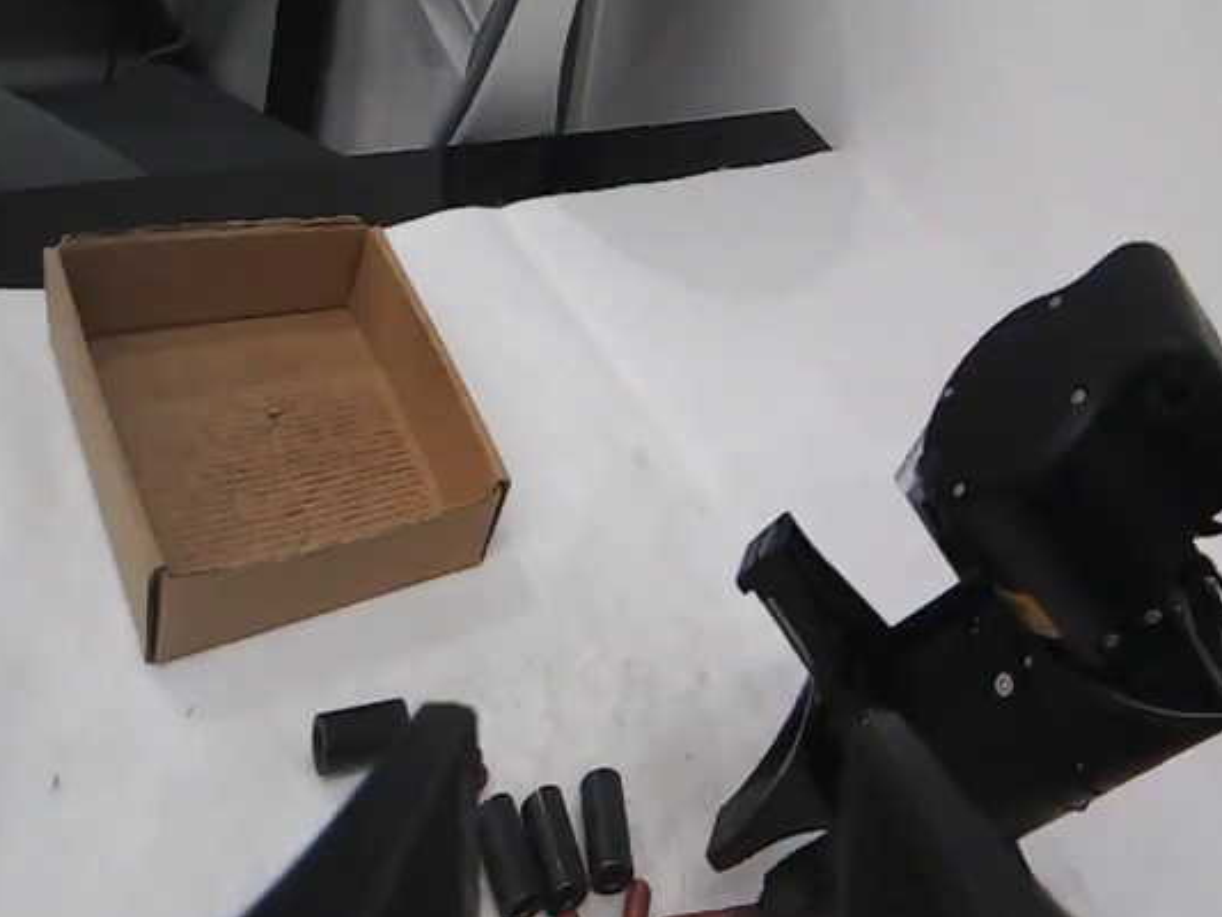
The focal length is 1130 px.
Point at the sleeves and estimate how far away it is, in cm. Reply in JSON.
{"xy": [546, 853], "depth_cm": 34.4}
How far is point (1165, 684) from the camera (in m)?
0.28
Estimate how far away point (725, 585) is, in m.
0.46
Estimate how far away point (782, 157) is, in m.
0.71
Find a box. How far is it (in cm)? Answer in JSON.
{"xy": [260, 427], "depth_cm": 42.6}
